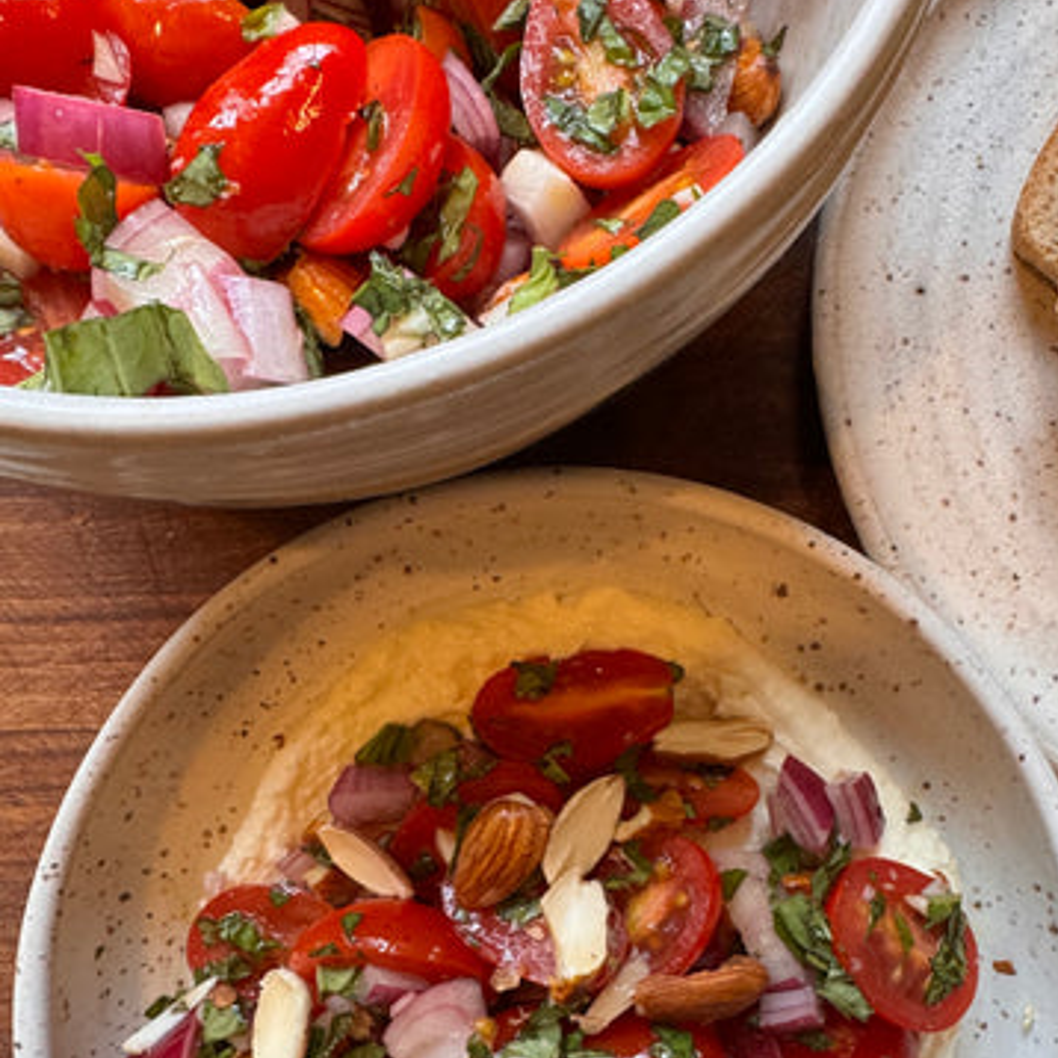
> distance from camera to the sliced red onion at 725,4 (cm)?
Its depth is about 32.0 cm.
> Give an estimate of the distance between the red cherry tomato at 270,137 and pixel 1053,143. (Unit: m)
Looks like 0.132 m.
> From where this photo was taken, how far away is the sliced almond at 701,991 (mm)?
Around 334 mm.
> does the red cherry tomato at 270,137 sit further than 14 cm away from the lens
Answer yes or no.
Yes
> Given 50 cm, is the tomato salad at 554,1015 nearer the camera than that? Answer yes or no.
Yes
